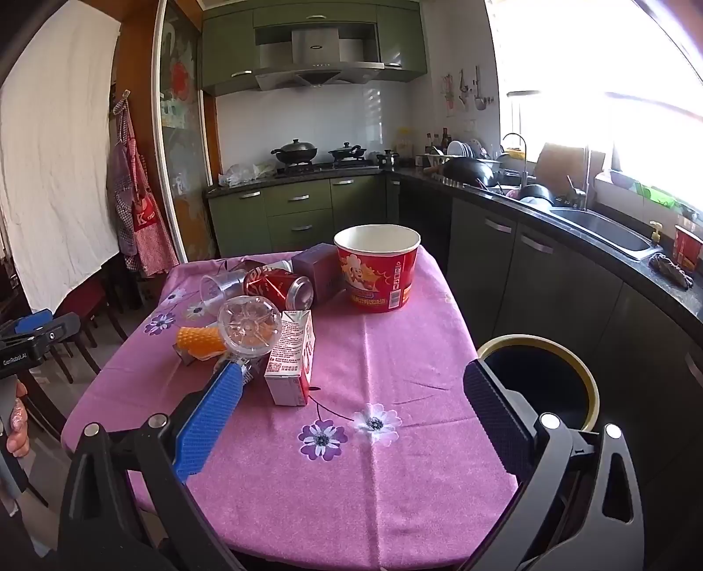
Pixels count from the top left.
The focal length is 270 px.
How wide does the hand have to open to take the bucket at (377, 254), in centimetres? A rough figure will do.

roughly 11 cm

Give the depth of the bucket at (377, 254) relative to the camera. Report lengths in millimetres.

roughly 365 mm

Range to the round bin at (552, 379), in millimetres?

roughly 356 mm

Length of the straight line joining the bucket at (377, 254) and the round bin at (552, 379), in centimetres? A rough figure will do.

roughly 38 cm

